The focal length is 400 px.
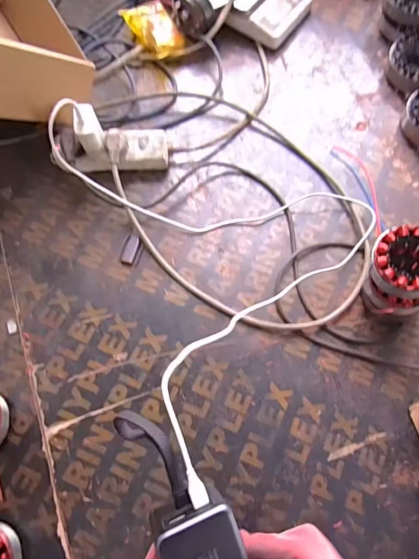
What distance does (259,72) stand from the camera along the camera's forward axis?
77.6cm

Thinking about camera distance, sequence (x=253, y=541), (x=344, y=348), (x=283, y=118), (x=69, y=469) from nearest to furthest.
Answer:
(x=253, y=541) → (x=69, y=469) → (x=344, y=348) → (x=283, y=118)

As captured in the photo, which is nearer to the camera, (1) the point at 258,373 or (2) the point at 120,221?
(1) the point at 258,373

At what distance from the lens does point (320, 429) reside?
0.495 metres

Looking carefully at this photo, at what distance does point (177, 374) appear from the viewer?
1.749 feet

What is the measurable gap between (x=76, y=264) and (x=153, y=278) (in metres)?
0.113

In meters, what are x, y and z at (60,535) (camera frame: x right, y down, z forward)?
(-0.172, 0.297, 0.455)

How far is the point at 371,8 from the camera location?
0.835 m

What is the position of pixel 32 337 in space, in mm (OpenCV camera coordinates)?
(-236, 81, 563)

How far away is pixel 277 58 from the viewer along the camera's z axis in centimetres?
79.4

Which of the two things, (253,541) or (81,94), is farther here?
(81,94)

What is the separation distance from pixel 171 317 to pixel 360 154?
42.0 cm

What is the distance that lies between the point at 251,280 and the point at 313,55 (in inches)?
19.00

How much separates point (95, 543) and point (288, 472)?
240mm

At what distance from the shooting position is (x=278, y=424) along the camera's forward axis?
49.8cm

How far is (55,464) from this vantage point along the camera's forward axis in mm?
490

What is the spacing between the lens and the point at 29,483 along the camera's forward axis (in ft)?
1.584

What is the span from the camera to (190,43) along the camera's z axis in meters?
0.797

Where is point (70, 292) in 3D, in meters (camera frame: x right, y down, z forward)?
(-0.193, 0.022, 0.590)

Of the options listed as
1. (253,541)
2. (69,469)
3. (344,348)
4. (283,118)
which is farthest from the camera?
(283,118)

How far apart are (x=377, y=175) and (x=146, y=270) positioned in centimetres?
40.7

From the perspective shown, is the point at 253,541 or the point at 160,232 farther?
the point at 160,232

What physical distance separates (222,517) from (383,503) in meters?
0.308
